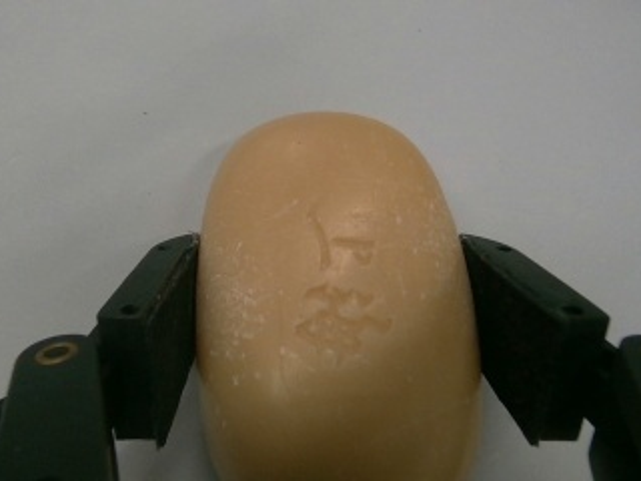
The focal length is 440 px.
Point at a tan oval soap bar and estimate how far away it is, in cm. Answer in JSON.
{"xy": [339, 363], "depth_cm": 6.8}
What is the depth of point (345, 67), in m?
0.136
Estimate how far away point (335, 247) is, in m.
0.075
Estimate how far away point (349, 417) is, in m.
0.066
